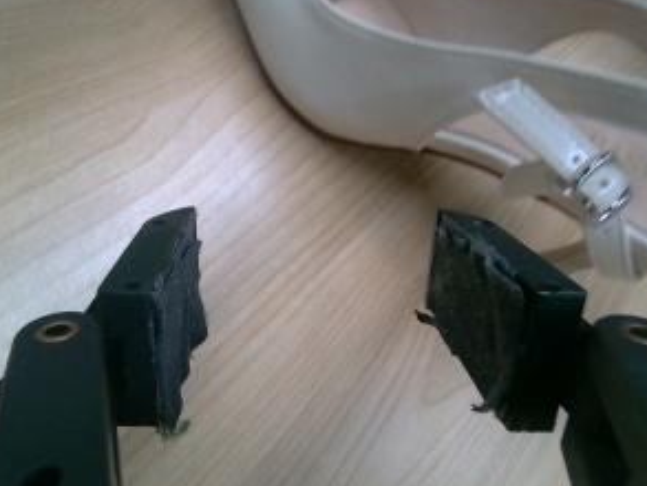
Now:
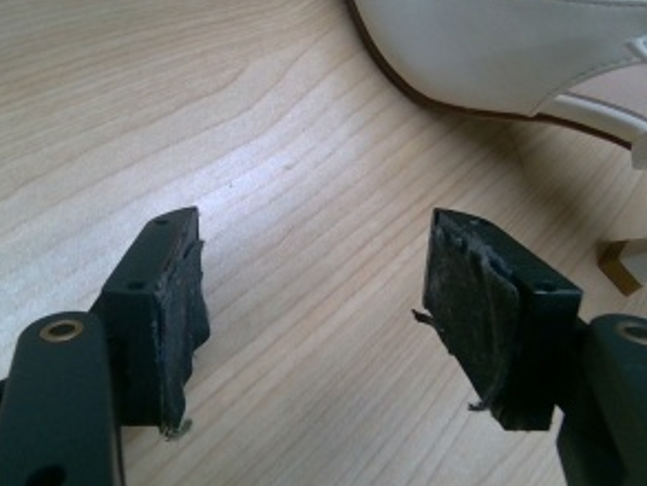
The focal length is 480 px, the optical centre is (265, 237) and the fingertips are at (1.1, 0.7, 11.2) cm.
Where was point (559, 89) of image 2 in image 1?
[436, 127]
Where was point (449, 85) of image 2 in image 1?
[344, 121]
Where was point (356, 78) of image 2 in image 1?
[259, 118]
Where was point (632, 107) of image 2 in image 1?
[500, 143]
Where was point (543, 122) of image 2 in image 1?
[430, 156]
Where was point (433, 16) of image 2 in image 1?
[322, 60]
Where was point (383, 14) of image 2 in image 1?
[278, 57]
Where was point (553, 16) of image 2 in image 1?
[421, 63]
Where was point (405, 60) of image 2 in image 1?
[304, 99]
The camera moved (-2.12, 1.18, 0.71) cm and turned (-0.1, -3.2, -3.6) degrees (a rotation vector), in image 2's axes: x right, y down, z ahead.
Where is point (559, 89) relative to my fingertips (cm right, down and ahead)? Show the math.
In image 1: (436, 127)
Lens distortion: small
With the camera's turn undone = (436, 127) rotated by (0.1, 3.2, 3.6) degrees = (474, 136)
Parallax in x = 474 - 559 = -85 px
Pixels from centre = 474 - 265 = 209 px
Depth = (focal length · move right - pixels from centre · move ahead) / parallax = (480 · (-2.12) - 209 · 0.71) / (-85) = (-1017.6 - 148.39) / (-85) = -1165.99 / (-85) = 13.7 cm
Right of the camera ≈ 8.5 cm
Down from the camera ≈ -4.3 cm
From the fingertips = (right, down, depth) - fingertips = (8.5, -4.3, 13.7) - (1.1, 0.7, 11.2) = (7.4, -5.0, 2.5) cm
Would the fingertips close on that exact spot? no
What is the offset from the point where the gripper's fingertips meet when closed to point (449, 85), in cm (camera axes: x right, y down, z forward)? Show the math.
In image 1: (344, 121)
Lens distortion: small
With the camera's turn undone = (344, 121) rotated by (0.1, 3.2, 3.6) degrees = (379, 125)
Parallax in x = 379 - 449 = -70 px
Pixels from centre = 379 - 265 = 114 px
Depth = (focal length · move right - pixels from centre · move ahead) / parallax = (480 · (-2.12) - 114 · 0.71) / (-70) = (-1017.6 - 80.94) / (-70) = -1098.54 / (-70) = 15.7 cm
Right of the camera = (x - centre x) · depth / focal length = (449 - 265) · 15.7 / 480 = 6.0 cm
Down from the camera = (y - centre y) · depth / focal length = (85 - 237) · 15.7 / 480 = -5.0 cm
From the fingertips = (right, down, depth) - fingertips = (6.0, -5.0, 15.7) - (1.1, 0.7, 11.2) = (4.9, -5.7, 4.5) cm
Would the fingertips close on that exact spot? no
